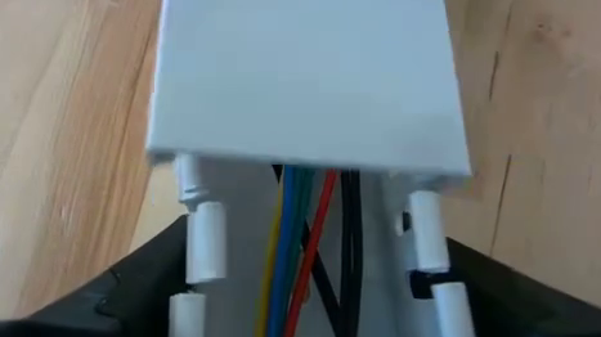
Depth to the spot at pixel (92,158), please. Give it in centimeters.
14.0 centimeters

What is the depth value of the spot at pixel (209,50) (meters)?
0.076 meters

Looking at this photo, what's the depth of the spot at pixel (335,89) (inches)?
3.1 inches

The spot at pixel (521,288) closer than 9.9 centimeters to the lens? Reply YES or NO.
YES

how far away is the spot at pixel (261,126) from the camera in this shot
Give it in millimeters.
74 millimeters

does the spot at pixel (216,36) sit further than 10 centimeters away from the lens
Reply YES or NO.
NO

